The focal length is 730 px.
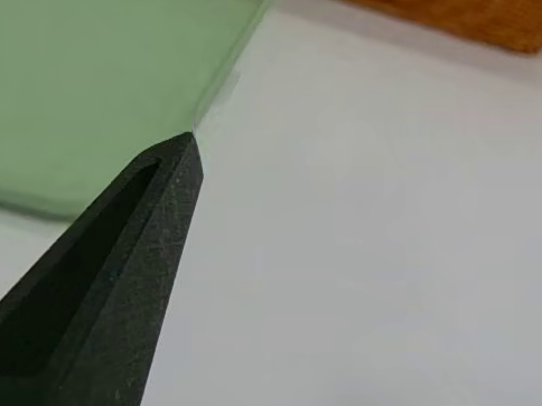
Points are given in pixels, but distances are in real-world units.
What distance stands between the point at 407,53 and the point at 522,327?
21.2 cm

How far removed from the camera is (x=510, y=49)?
18.18 inches

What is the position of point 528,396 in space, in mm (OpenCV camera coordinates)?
(90, 69, 246)

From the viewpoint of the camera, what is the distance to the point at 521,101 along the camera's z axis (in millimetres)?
409

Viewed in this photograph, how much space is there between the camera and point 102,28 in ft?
1.258

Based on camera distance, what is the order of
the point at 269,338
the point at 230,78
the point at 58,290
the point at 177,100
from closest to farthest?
the point at 58,290
the point at 269,338
the point at 177,100
the point at 230,78

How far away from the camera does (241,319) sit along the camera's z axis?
10.06 inches

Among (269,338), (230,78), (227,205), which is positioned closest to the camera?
(269,338)

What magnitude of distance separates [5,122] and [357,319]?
16.3cm

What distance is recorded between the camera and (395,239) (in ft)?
0.978

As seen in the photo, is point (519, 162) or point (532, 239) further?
point (519, 162)

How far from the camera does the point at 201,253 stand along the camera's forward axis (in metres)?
0.277

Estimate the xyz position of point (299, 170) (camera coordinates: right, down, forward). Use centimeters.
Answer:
(1.4, -1.4, 32.4)

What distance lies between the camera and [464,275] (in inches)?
11.30

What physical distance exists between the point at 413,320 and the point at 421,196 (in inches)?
2.99

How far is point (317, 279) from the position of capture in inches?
10.83

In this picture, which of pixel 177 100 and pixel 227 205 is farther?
pixel 177 100

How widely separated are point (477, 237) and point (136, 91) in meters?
0.167

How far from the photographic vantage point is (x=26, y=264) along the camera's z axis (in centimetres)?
26.2

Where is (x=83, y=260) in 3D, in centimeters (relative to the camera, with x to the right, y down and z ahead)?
(-2.2, 0.7, 9.5)

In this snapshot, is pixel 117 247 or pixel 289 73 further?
pixel 289 73

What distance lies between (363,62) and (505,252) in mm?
158

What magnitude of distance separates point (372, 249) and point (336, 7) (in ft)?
0.731
